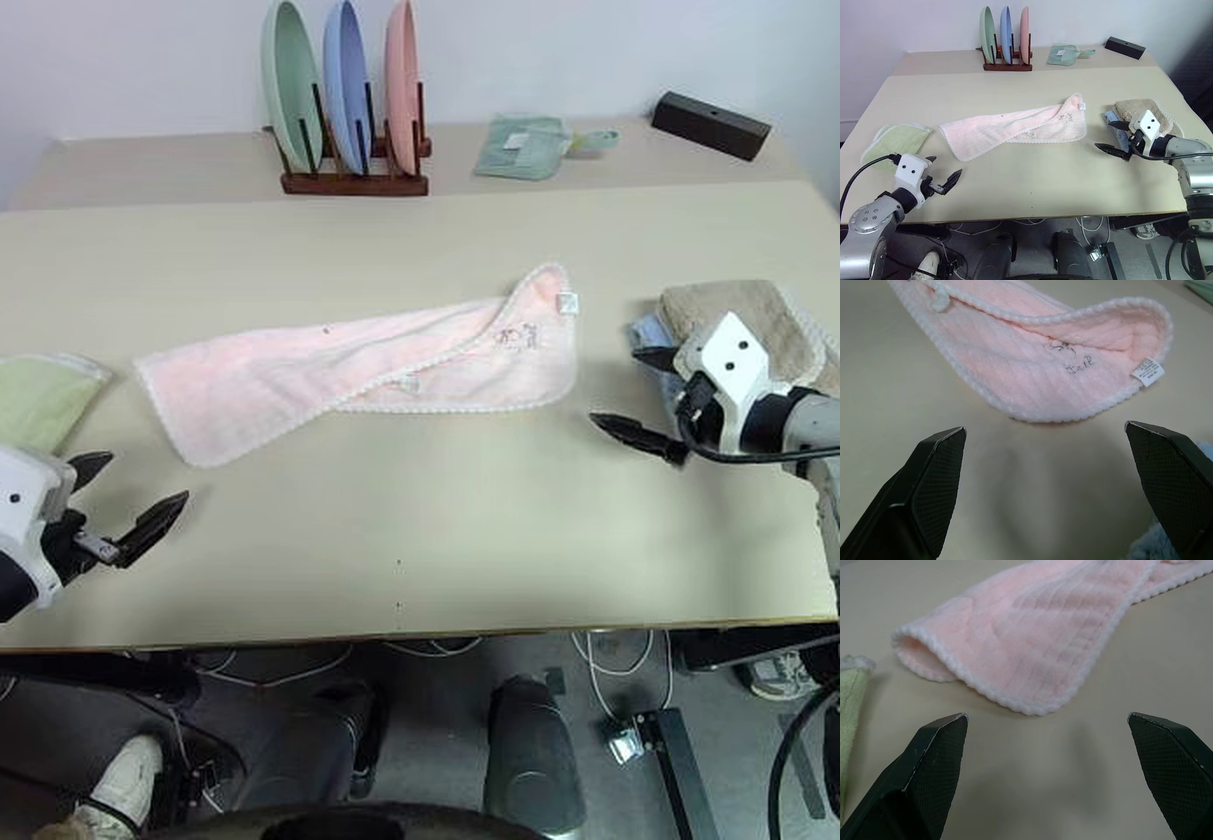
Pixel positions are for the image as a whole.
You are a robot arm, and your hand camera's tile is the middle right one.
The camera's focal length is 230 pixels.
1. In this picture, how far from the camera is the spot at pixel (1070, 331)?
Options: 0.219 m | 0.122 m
0.219 m
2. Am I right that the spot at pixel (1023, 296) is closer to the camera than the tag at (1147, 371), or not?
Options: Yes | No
No
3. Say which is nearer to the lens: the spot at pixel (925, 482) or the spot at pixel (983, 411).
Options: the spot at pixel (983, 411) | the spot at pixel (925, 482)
the spot at pixel (925, 482)
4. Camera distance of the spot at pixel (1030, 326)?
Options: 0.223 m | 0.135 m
0.223 m
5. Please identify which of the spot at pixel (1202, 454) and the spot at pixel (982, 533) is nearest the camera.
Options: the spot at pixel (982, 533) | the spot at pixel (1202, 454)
the spot at pixel (1202, 454)
